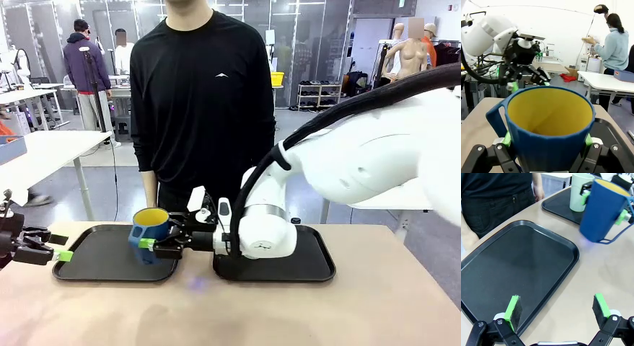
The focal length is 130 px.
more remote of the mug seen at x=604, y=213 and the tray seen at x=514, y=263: tray
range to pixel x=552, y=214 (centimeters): 50.5
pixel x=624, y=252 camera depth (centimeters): 39.8
